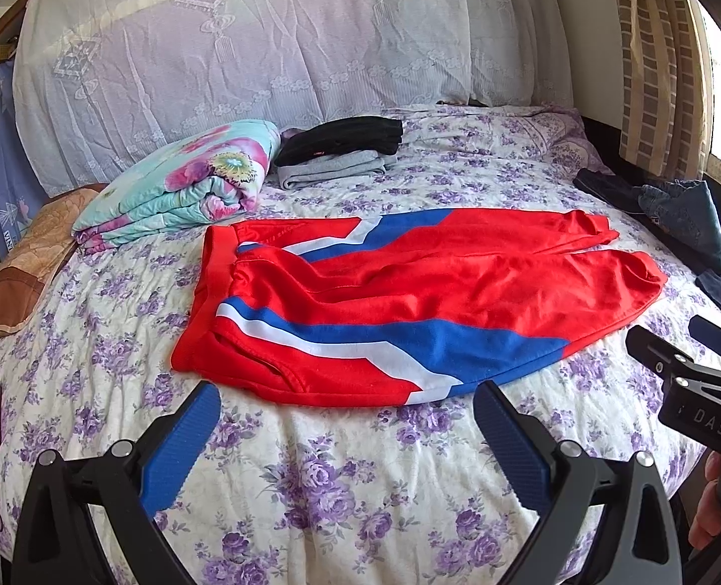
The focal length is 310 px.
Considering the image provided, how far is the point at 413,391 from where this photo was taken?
0.700ft

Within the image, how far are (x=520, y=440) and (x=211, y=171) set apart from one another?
546mm

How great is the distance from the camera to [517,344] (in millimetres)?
248

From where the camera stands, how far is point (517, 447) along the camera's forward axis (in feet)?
0.246

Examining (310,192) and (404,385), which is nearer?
(404,385)

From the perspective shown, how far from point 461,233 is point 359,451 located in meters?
0.306

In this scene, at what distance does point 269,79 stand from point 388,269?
0.724 meters

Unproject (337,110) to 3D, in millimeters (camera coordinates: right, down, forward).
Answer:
(-60, -519, 769)

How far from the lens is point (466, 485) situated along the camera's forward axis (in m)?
0.164

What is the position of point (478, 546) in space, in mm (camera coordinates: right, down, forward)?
(74, 153, 129)

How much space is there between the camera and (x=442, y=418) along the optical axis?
0.687ft

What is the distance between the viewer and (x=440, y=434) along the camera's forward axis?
19.9cm

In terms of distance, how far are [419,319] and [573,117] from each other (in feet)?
3.270

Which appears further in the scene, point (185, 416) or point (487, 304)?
point (487, 304)

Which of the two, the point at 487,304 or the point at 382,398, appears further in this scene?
the point at 487,304

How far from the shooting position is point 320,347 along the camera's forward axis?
27.0 centimetres

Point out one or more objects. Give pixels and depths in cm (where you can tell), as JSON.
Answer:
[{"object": "folded floral quilt", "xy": [184, 185], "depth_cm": 46.0}, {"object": "brown pillow", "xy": [23, 265]}]

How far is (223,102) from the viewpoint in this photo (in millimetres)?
685
